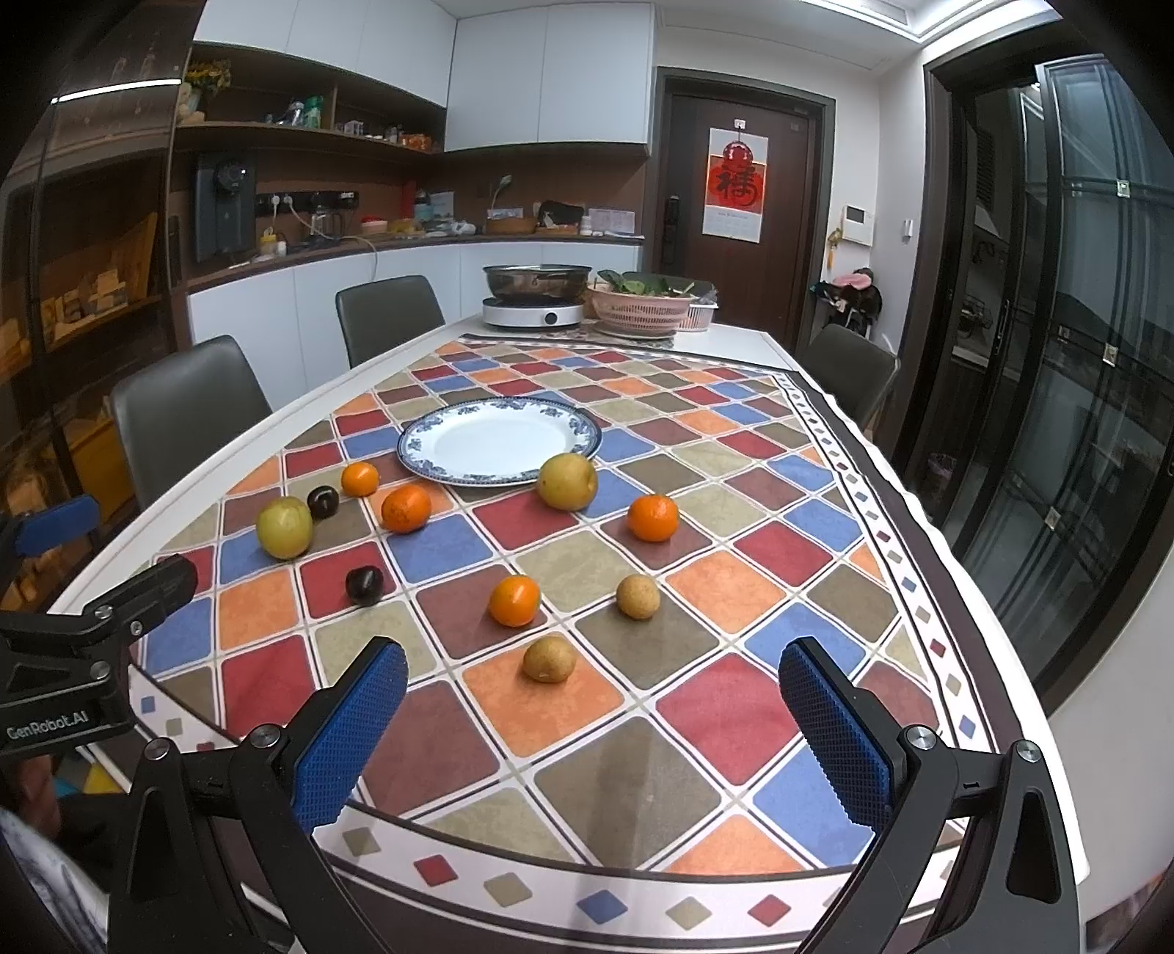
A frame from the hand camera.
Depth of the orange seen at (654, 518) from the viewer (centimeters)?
It's 33.2 centimeters away.
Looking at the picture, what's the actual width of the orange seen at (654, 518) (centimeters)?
I'd say 3.9 centimeters.
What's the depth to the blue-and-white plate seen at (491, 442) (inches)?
Estimated at 18.8 inches.
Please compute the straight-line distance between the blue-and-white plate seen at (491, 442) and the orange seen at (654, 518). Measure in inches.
The distance is about 8.9 inches.
